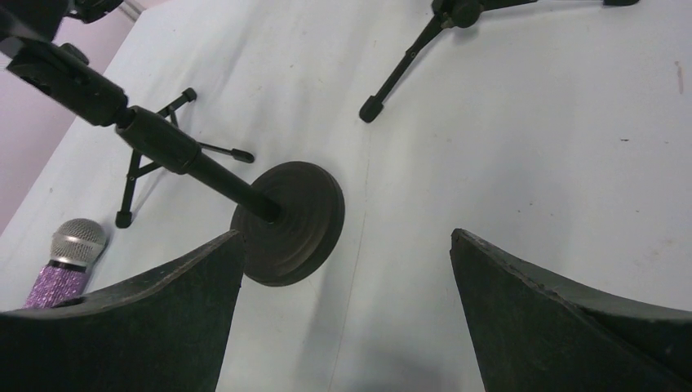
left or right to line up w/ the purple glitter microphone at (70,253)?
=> left
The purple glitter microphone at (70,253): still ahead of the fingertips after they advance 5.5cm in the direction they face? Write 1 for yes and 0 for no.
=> 1
